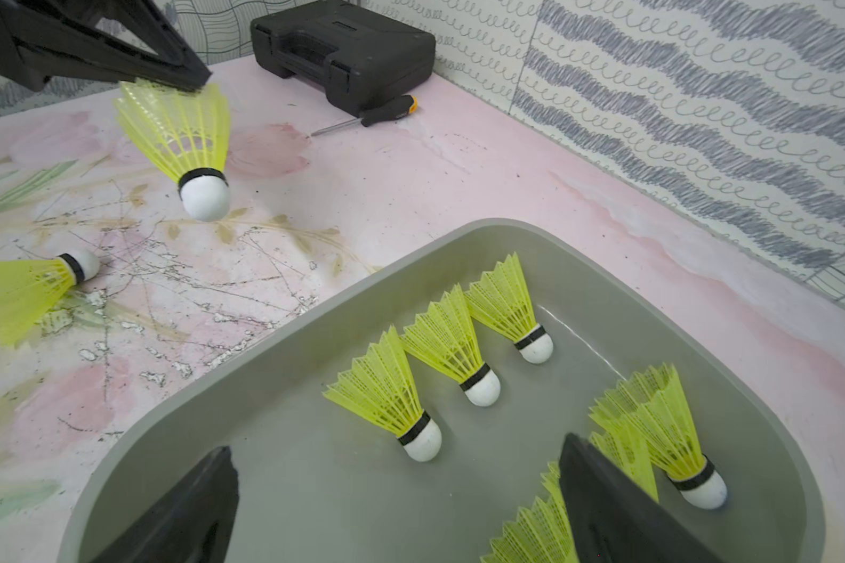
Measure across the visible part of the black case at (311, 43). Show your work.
Actual span: about 26.4 cm
Edge pixels: (252, 21), (418, 84)
Span in pixels = sqrt((418 - 252)^2 + (84 - 21)^2) = 178 px
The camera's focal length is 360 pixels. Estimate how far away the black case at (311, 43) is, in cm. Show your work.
Distance from the camera = focal length * actual span / span in pixels = 360 * 26.4 / 178 = 53.4 cm
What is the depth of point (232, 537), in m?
0.209
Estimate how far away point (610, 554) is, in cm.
7.7
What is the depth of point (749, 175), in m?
0.395
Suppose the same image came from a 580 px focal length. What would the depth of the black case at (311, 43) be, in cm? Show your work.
Distance from the camera = focal length * actual span / span in pixels = 580 * 26.4 / 178 = 86.0 cm
